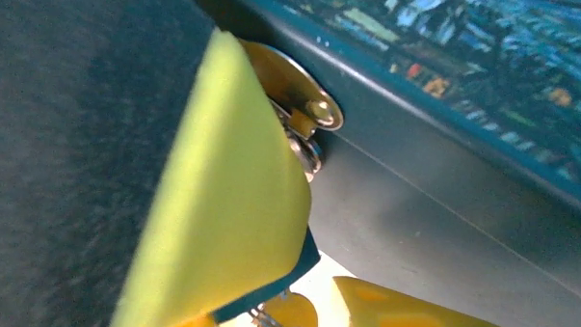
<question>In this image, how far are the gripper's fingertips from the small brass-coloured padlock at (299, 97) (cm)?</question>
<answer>Roughly 5.2 cm.</answer>
